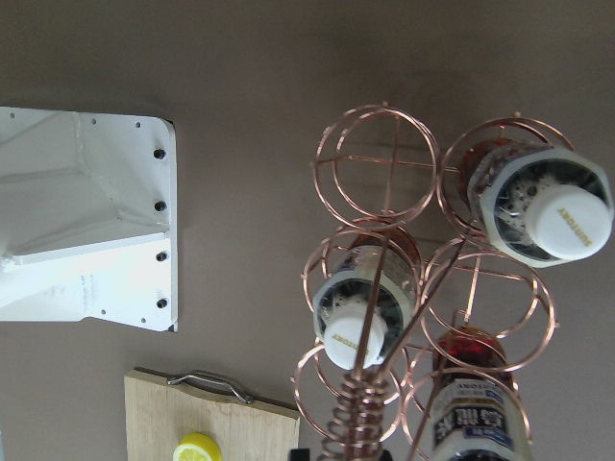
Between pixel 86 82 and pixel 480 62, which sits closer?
pixel 480 62

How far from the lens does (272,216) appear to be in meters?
0.475

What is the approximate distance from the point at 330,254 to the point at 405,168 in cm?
11.4

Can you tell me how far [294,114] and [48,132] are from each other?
289 millimetres

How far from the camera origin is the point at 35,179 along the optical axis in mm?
483

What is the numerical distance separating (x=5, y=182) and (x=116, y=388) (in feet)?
0.963

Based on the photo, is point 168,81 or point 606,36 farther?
point 168,81

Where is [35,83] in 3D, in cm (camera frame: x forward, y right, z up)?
(53.0, -32.5, 17.9)

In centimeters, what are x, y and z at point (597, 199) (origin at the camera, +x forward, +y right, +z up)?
(22.1, 14.3, 1.7)

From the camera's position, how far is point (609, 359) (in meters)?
0.408

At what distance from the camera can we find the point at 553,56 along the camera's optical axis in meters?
0.375

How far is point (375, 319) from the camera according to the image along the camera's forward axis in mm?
253

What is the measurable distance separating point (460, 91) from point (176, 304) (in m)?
0.385

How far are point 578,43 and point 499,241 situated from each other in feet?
0.749

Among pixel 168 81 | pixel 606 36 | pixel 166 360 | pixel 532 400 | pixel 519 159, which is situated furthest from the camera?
pixel 166 360

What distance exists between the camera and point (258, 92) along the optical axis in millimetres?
453

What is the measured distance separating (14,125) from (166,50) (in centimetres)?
22.4

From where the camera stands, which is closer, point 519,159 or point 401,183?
point 519,159

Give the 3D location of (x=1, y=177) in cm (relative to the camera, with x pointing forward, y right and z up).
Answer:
(45.1, -31.0, 5.7)

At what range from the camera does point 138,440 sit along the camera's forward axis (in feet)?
1.860

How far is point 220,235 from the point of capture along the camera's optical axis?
498mm

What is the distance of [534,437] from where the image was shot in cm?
44.2

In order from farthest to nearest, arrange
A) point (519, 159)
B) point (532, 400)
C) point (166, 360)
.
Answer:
point (166, 360), point (532, 400), point (519, 159)
